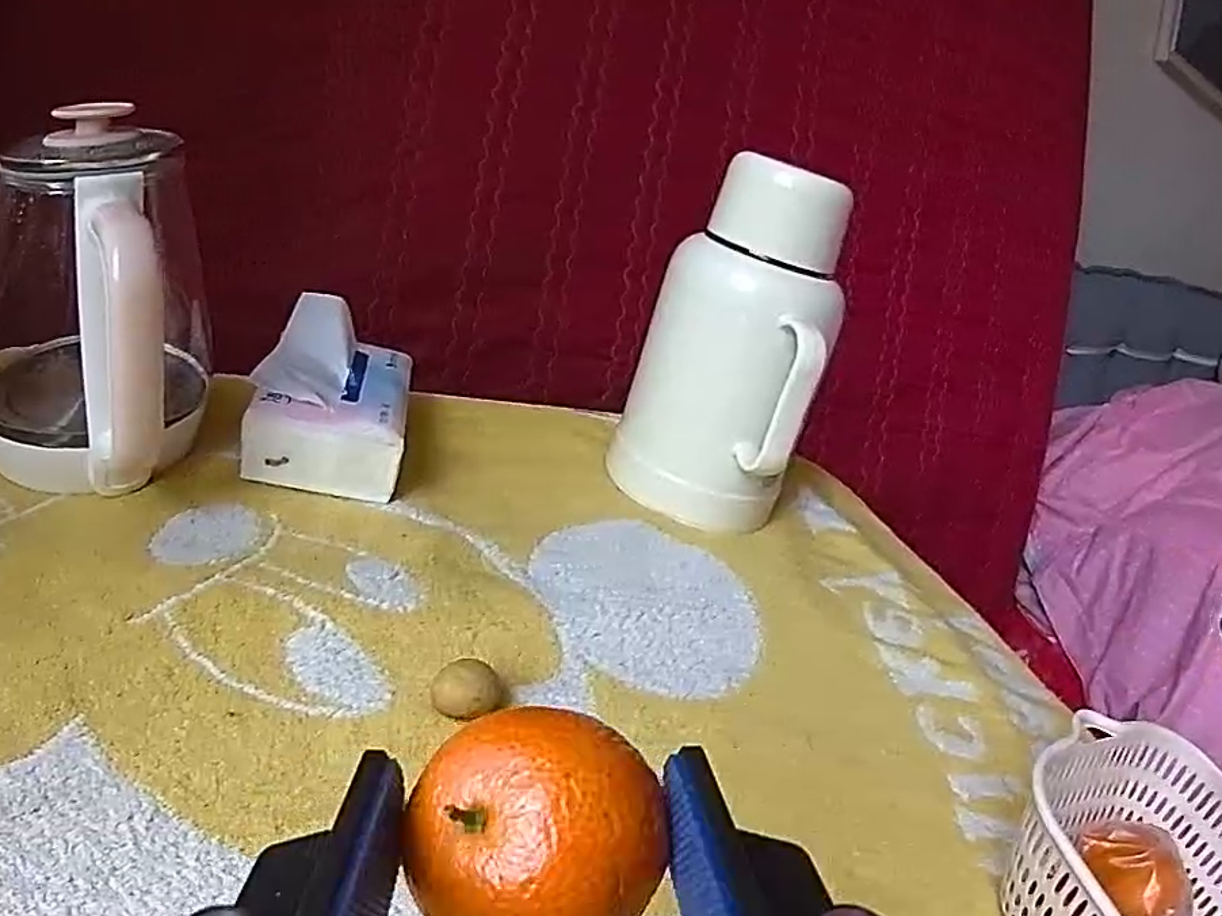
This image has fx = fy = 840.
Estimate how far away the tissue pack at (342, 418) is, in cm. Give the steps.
Physical size ~ 9.1 cm
Endpoints: (249, 403), (406, 429)
Size in pixels = sqrt((406 - 249)**2 + (429 - 403)**2) = 159 px
Distance from the camera = focal length * physical size / size in pixels = 840 * 9.1 / 159 = 48.1 cm
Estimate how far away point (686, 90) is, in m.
0.932
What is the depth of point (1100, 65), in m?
1.291
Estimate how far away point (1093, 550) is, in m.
1.205
